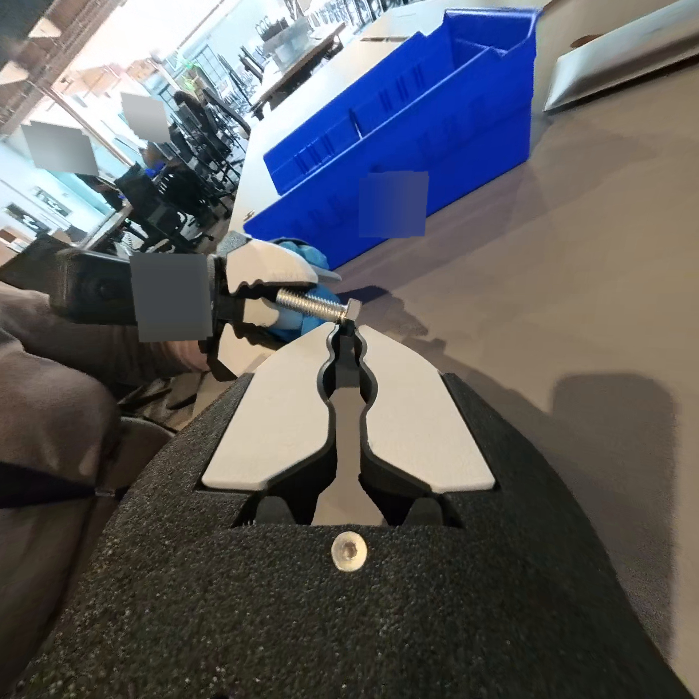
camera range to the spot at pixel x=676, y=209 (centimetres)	19
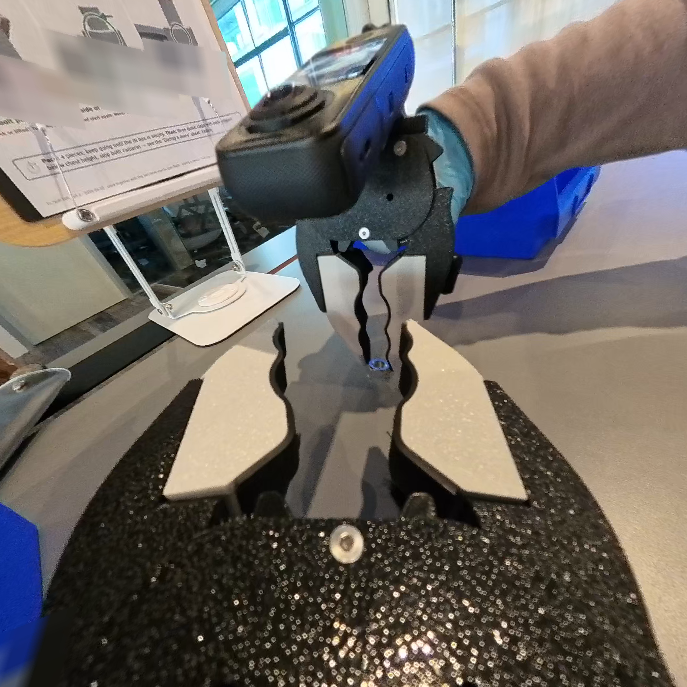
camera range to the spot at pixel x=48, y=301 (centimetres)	279
